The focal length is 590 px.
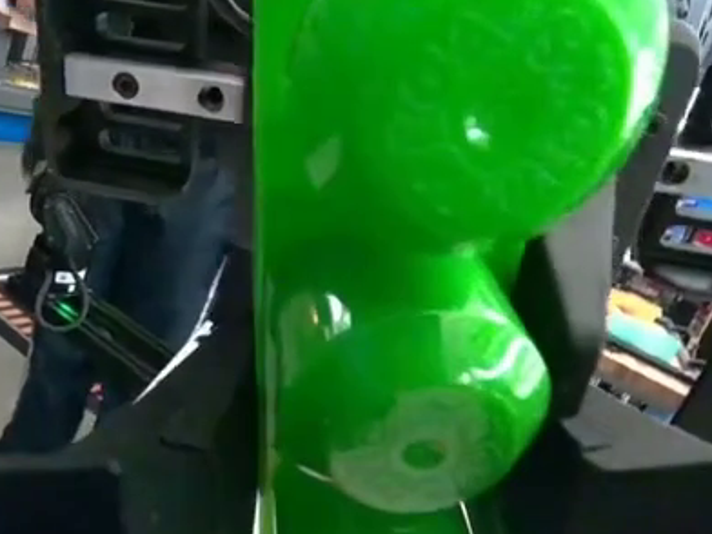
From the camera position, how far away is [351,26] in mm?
61

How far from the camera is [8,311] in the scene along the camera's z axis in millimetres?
2341

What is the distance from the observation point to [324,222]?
72 mm

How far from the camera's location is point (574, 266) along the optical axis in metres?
0.078

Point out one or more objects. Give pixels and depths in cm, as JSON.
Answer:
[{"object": "studs", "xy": [411, 429], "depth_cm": 6.7}]

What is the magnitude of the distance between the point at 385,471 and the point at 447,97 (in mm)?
43

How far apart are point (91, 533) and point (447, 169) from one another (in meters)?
0.047

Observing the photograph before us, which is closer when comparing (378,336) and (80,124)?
(378,336)

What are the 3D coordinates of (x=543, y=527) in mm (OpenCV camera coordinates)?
(21, 29, 70)

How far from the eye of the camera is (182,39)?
12.7 cm

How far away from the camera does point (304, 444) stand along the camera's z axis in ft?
0.231

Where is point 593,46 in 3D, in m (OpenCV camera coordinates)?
(0.023, -0.021, 0.060)

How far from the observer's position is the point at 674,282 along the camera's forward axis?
0.487 ft

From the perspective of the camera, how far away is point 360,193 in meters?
0.067

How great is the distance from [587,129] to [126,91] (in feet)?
0.335

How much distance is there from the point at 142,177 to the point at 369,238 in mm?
87

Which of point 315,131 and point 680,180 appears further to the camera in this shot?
point 680,180
